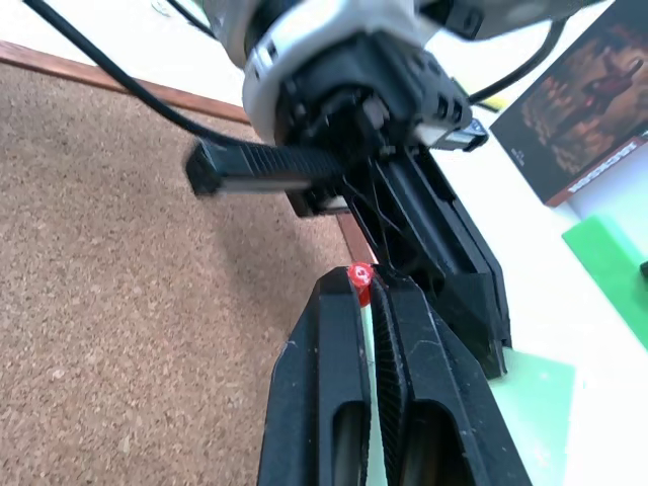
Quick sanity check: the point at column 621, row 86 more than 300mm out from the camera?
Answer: yes
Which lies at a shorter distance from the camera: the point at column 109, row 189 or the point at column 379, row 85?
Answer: the point at column 379, row 85
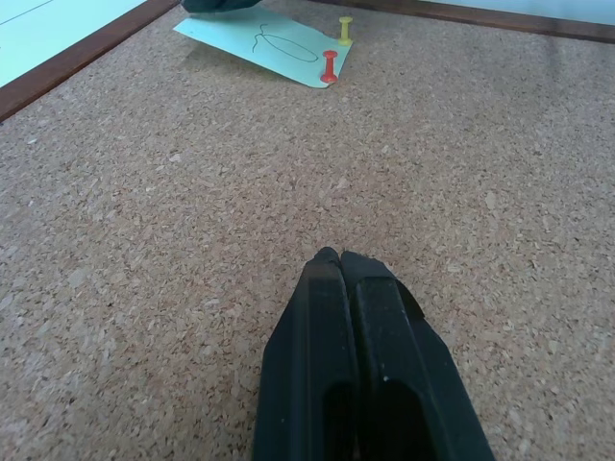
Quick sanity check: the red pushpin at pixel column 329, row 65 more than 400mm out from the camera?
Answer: no
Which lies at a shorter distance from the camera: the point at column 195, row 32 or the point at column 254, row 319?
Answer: the point at column 254, row 319
